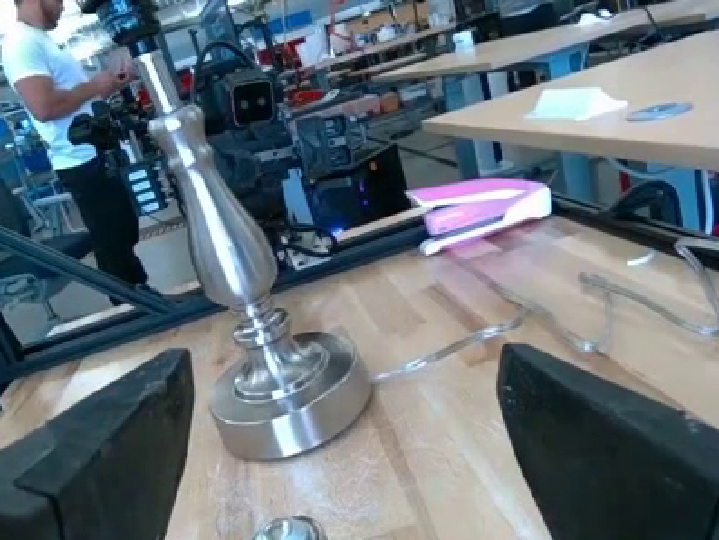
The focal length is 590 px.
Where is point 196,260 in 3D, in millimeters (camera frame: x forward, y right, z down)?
(426, -122, -7)

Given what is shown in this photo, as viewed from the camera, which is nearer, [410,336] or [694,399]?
[694,399]

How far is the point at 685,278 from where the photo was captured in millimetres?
529

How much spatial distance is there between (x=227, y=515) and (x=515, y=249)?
0.437m

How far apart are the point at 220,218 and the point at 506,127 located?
2.362 ft

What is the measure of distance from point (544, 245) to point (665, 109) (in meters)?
0.300

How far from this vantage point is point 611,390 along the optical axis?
8.9 centimetres

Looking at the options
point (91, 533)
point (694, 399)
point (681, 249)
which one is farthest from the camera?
point (681, 249)

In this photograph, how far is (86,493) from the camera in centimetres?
5.7

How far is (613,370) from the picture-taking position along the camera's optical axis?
43.6cm

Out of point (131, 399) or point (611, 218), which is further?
point (611, 218)

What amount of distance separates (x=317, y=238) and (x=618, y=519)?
2.410 ft

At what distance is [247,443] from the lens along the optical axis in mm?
437

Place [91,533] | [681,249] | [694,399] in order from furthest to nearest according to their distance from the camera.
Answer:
[681,249] > [694,399] > [91,533]

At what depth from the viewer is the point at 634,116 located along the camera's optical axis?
0.826m

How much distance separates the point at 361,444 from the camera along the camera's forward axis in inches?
16.76

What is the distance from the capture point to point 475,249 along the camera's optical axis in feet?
2.348

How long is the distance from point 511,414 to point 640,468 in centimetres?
3.2

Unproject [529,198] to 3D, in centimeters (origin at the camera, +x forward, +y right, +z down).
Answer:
(74.1, 20.5, -8.7)

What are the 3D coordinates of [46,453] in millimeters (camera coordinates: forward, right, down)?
(60, -34, 20)

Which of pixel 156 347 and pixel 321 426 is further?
pixel 156 347

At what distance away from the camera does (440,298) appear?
24.44 inches
